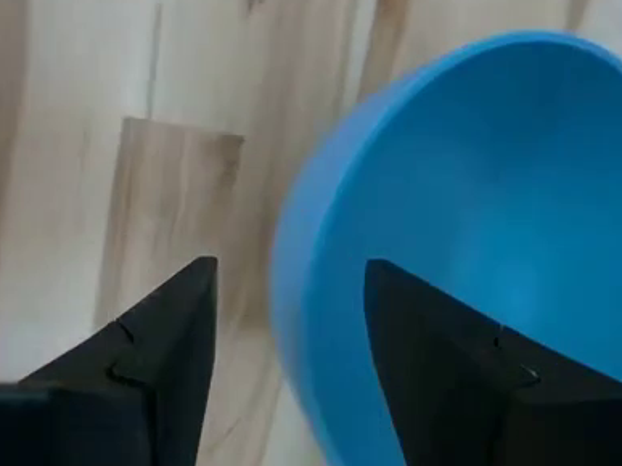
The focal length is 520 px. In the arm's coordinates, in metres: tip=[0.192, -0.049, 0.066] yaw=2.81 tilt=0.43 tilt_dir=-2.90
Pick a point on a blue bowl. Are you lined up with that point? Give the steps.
Blue bowl: pixel (491, 222)
Spot straight below the gripper: (197, 221)
Gap right in the image ≈ 0.114 m
Gap up in the image ≈ -0.004 m
Image right, in the arm's axes = (cos(yaw), sin(yaw)) = (cos(2.81), sin(2.81)) = (-0.946, 0.326)
Image up, in the arm's axes = (-sin(yaw), cos(yaw)) = (-0.326, -0.946)
Move = gap right × image right + gap up × image up = 0.114 × (-0.946, 0.326) + (-0.004) × (-0.326, -0.946) = (-0.107, 0.041) m
New position = tip + move = (0.192, -0.049) + (-0.107, 0.041) = (0.085, -0.008) m
Distance to move = √((-0.107)² + 0.041²) = 0.115 m
Lined up (within 0.02 m)? 0.115 ≥ 0.02, so no
